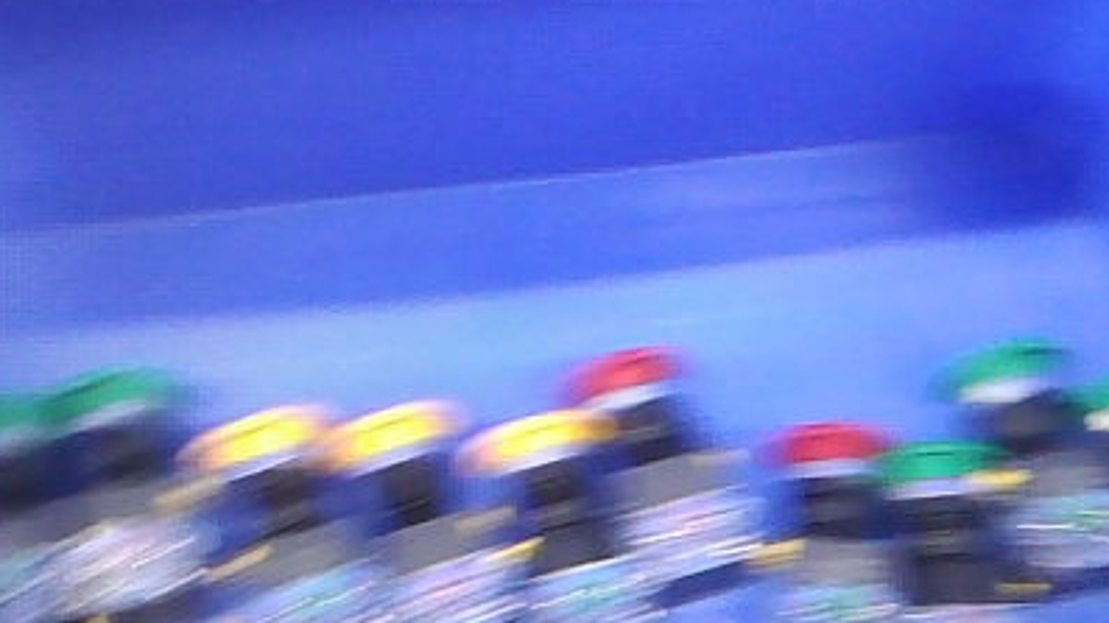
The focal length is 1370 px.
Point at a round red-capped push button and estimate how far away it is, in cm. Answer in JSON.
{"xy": [638, 367], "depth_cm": 42.9}
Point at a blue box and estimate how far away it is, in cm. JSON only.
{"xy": [353, 138], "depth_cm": 46.0}
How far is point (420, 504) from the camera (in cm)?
40.8
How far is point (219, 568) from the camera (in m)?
0.40
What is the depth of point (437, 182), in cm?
48.8
